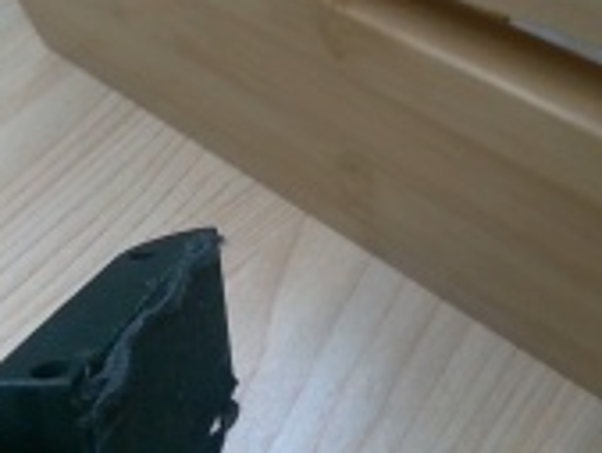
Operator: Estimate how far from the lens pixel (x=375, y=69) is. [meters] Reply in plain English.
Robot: About 0.136 metres.
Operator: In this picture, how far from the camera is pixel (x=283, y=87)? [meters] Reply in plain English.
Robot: That's 0.165 metres.
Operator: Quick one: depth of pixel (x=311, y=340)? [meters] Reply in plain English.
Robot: Looks like 0.179 metres.
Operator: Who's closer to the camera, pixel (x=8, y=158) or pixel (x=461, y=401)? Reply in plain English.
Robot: It's pixel (x=461, y=401).
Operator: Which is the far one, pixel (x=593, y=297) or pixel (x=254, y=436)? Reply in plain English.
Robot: Pixel (x=254, y=436), I'd say.
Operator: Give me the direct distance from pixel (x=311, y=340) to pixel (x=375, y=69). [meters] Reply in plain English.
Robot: Around 0.070 metres, point to point.
